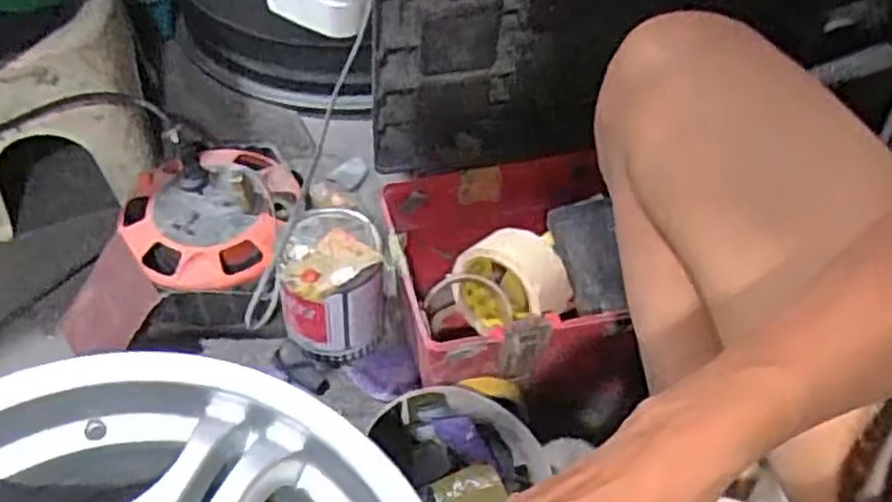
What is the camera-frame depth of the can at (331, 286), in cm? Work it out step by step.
Edges: (333, 207), (333, 364)
Real size across the view ≈ 15.5 cm
Apparent size = 364 - 207 = 157 px
Focal length ≈ 780 px
Distance from the camera = focal length · real size / apparent size = 780 · 15.5 / 157 = 77.0 cm
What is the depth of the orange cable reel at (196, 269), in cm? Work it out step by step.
Edges: (234, 147), (122, 350)
Real size across the view ≈ 24.6 cm
Apparent size = √((234 - 122)² + (350 - 147)²) = 232 px
Distance from the camera = focal length · real size / apparent size = 780 · 24.6 / 232 = 82.7 cm
